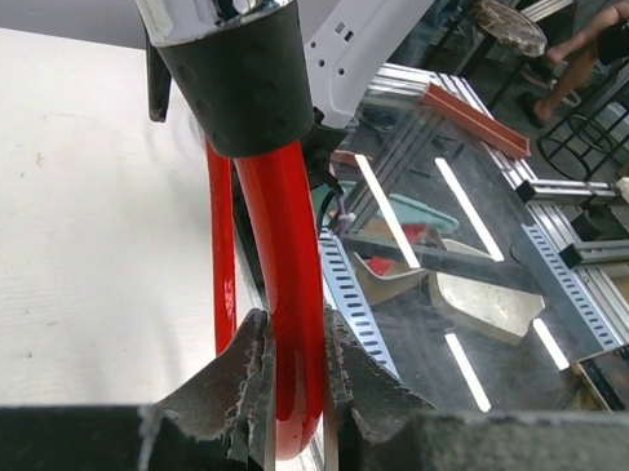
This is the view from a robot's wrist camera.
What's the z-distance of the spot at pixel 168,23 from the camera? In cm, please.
7.5 centimeters
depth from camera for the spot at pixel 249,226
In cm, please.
51.5 centimeters
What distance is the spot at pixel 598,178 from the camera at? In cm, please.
300.3 centimeters
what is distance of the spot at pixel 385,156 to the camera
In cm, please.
71.4 centimeters
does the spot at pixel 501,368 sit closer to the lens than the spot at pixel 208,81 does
No
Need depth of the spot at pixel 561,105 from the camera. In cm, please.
335.7 centimeters
